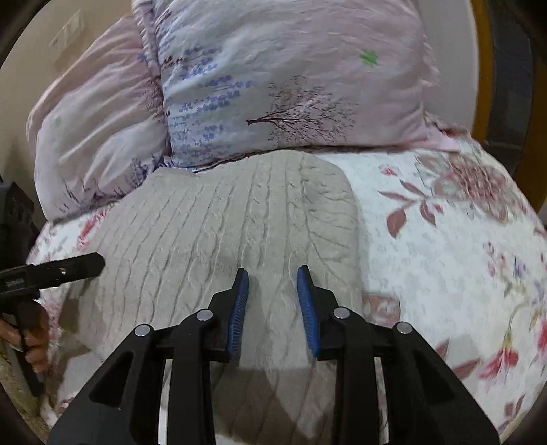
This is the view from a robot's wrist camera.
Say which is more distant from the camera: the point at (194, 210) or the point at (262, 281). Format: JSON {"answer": "point at (194, 210)"}
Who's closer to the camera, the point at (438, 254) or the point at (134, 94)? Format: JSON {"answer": "point at (438, 254)"}
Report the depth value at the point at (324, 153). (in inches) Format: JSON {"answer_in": 10.8}
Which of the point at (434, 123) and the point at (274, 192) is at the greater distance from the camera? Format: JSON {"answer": "point at (434, 123)"}
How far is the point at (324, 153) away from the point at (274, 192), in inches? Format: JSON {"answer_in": 5.7}
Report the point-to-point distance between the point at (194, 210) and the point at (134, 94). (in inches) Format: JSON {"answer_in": 10.2}
